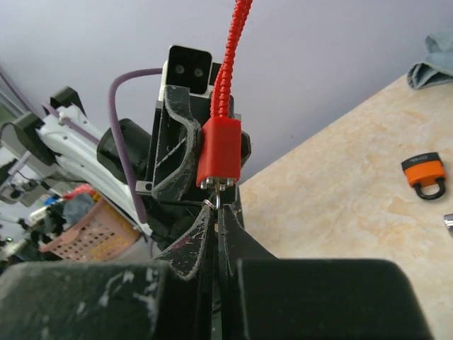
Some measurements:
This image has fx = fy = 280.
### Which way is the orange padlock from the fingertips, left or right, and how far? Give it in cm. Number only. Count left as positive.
-26.6

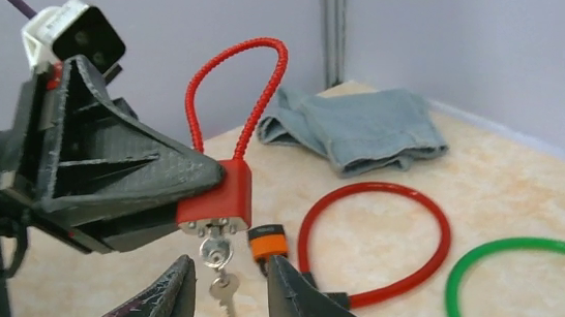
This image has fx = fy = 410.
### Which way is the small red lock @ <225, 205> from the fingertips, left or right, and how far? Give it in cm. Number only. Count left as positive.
0.5

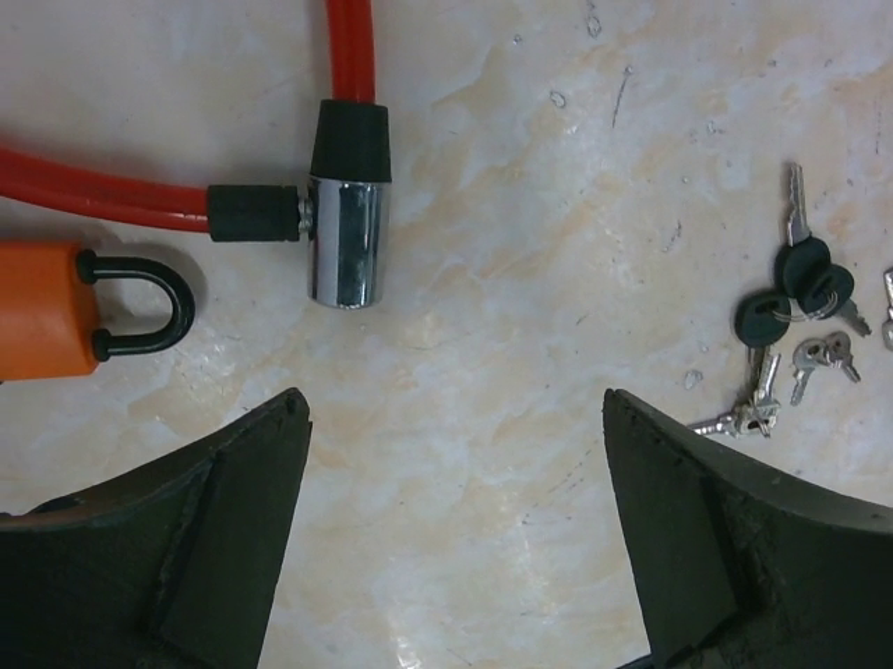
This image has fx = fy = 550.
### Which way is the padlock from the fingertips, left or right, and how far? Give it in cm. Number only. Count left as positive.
12.0

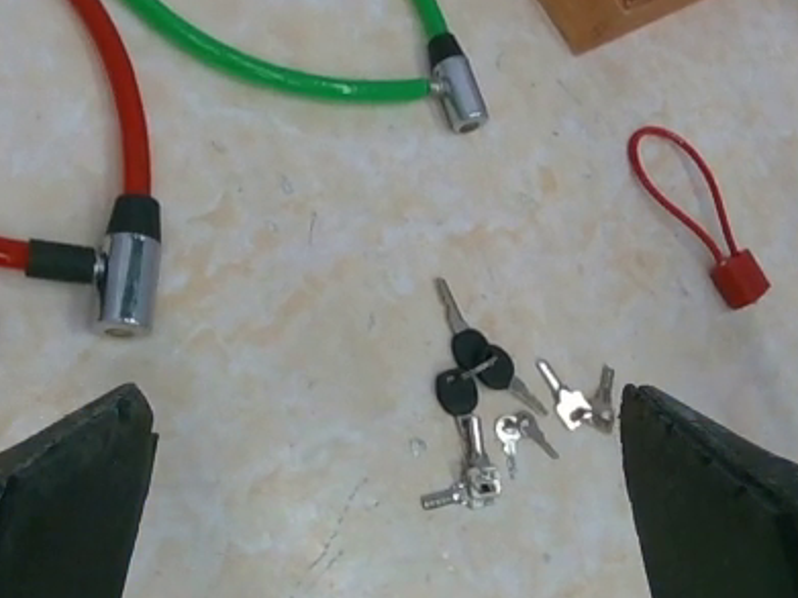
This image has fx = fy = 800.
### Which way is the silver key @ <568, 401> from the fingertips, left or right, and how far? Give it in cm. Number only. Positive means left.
-10.0

